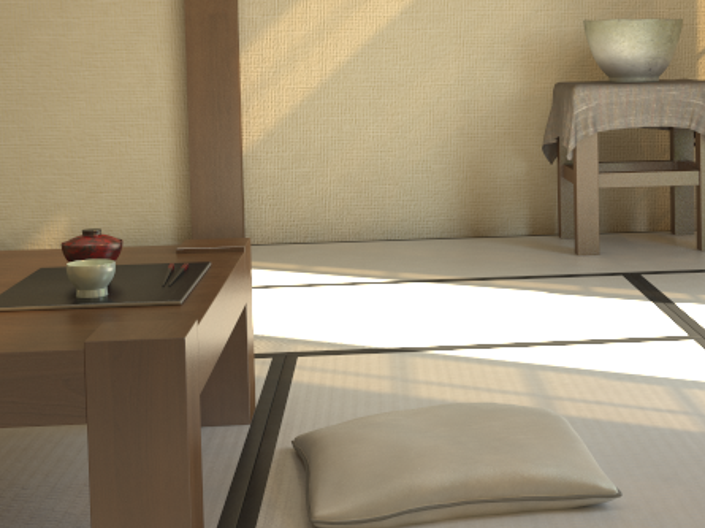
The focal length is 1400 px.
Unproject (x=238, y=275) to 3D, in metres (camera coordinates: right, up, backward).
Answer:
(-0.21, -0.02, -2.64)

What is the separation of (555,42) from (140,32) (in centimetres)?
158

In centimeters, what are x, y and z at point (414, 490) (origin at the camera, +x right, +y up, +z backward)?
(10, -34, -219)

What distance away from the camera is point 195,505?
78.7 inches

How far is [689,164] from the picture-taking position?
5.07 metres

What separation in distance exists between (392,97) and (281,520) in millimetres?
3332

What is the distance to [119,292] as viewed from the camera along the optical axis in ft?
7.59

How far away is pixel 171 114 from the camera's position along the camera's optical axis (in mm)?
5440

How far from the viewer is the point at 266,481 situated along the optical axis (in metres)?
2.46

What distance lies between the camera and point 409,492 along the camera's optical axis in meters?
2.19

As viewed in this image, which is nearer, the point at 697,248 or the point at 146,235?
the point at 697,248

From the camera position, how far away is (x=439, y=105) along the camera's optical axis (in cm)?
541

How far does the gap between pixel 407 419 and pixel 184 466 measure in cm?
64

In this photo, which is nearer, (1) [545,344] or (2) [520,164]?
(1) [545,344]

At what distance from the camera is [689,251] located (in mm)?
4843

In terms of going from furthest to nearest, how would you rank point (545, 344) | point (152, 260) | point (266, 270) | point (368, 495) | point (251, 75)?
point (251, 75) → point (266, 270) → point (545, 344) → point (152, 260) → point (368, 495)

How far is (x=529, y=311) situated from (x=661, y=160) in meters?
1.62

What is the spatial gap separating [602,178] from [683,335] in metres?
1.42

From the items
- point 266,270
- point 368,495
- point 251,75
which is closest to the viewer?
point 368,495

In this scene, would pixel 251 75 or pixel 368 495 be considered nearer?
pixel 368 495

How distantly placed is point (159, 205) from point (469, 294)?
1.73 meters

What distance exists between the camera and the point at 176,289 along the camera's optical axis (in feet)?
7.62

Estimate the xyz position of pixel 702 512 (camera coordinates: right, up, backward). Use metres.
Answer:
(0.54, -0.39, -2.17)
